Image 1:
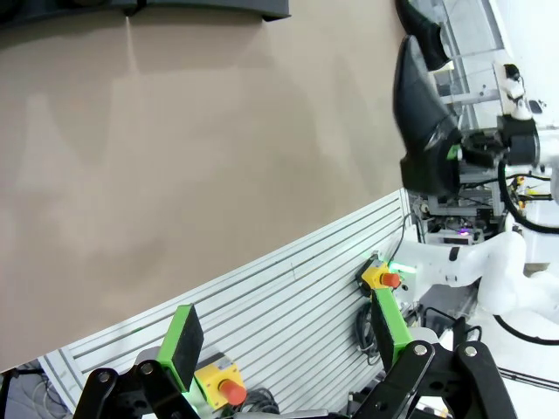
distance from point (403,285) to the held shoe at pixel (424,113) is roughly 61 cm
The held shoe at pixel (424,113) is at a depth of 44 cm.
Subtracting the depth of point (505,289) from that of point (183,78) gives -26 cm.
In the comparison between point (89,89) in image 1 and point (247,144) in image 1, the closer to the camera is point (89,89) in image 1.
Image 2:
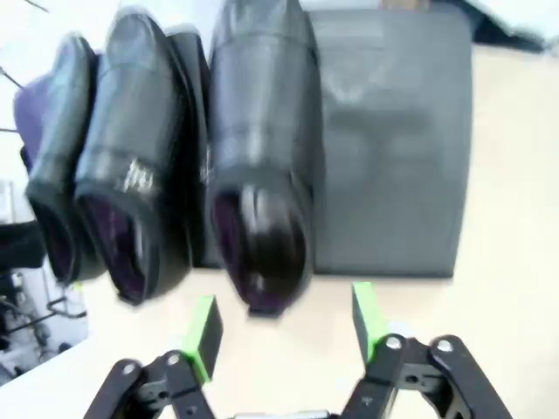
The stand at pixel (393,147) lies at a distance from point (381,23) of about 10 cm.
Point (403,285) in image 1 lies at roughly 90 cm from the camera.
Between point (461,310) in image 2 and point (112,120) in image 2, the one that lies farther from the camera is point (461,310) in image 2.
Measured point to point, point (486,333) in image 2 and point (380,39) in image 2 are 35 cm apart.
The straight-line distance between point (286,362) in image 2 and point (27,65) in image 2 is 248 cm.
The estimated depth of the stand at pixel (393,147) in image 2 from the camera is 24 cm.
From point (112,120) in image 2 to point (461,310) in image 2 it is 41 cm.
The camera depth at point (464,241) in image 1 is 249 cm.
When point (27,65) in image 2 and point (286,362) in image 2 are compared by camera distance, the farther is point (27,65) in image 2.
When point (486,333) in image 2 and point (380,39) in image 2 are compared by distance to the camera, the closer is point (380,39) in image 2.
